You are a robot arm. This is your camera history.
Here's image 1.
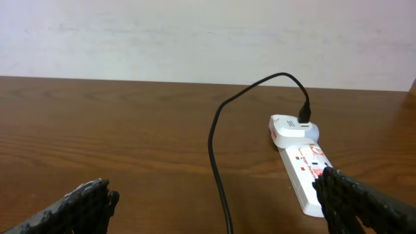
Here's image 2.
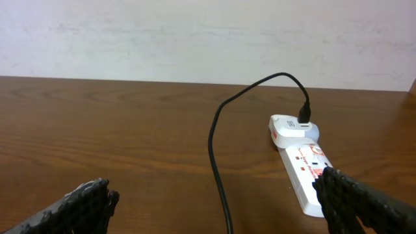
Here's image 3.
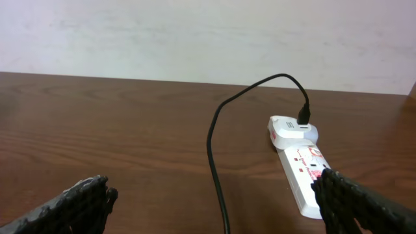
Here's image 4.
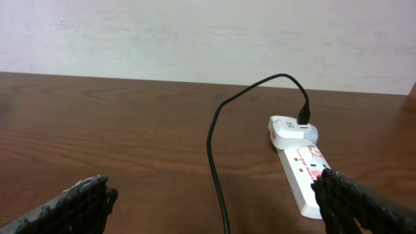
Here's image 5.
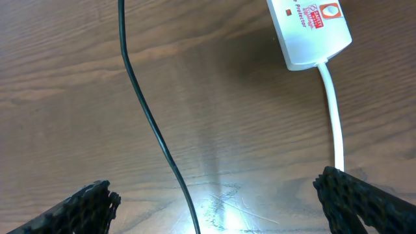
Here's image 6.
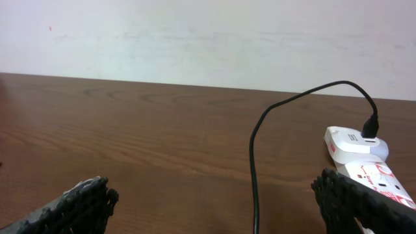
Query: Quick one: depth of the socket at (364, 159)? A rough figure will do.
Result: about 30 centimeters
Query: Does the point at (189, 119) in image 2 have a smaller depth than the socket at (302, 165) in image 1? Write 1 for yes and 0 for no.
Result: 0
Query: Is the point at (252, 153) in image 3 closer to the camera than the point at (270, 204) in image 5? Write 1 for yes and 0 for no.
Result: 0
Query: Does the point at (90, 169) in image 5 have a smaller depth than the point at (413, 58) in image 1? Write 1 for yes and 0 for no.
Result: 1
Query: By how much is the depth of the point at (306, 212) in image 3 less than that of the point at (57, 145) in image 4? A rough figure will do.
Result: 10 centimeters
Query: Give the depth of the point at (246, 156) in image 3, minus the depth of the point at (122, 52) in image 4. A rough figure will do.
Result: -22 centimeters
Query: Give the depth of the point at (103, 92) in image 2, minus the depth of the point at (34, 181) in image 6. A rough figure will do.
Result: 22 centimeters
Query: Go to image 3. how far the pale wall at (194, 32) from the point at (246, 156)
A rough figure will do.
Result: about 35 centimeters
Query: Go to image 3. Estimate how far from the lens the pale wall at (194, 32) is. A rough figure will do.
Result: about 55 centimeters
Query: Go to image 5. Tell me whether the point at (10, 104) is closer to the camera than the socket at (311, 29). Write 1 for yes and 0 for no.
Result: 0
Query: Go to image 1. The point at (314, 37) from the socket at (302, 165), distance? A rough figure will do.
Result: about 39 centimeters
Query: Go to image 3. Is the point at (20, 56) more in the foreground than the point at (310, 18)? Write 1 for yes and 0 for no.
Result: 0
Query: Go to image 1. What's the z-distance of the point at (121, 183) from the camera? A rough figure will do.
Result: about 30 centimeters
